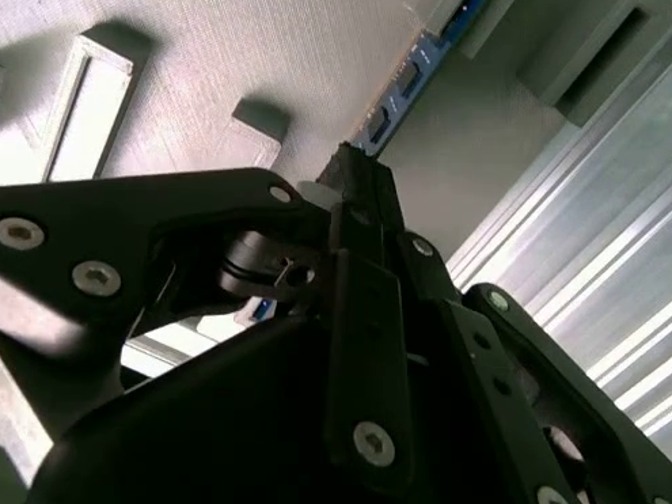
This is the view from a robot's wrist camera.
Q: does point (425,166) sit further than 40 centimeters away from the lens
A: No.
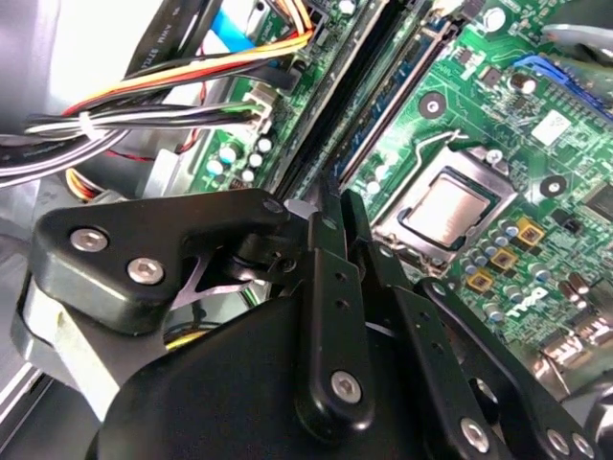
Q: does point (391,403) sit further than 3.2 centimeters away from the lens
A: Yes.
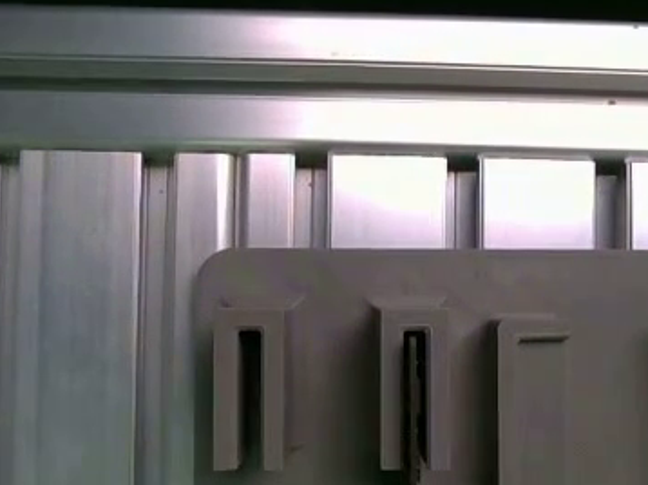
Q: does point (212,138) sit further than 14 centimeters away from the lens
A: Yes.
